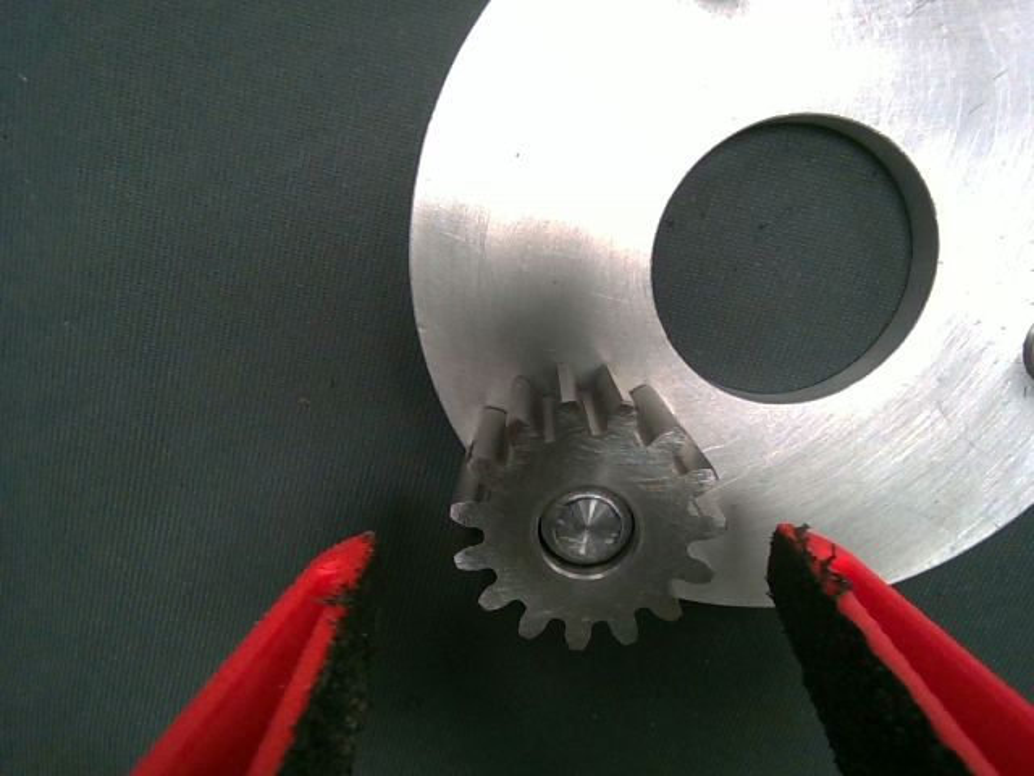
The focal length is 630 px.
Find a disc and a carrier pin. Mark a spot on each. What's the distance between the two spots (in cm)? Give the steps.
Disc: at (533, 243), depth ≈ 11.2 cm
Carrier pin: at (585, 527), depth ≈ 9.7 cm
Gap in the image plane ≈ 4.9 cm
Depth gap = 11.2 - 9.7 = 1.5 cm
Straight-line distance = √(gap in the image plane² + depth gap²) = √(4.9² + 1.5²) = 5.1 cm
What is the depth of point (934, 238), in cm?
11.0
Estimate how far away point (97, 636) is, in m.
0.141
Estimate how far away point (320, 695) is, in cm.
6.8
